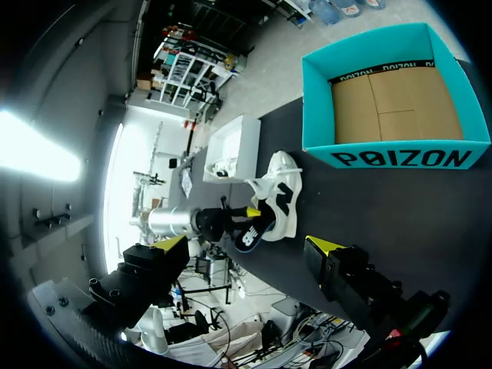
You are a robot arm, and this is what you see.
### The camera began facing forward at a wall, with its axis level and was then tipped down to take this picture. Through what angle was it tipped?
34 degrees

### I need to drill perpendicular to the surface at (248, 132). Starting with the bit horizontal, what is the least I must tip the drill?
0 degrees

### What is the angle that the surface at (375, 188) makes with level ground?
0 degrees

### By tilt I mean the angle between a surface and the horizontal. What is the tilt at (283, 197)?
67 degrees

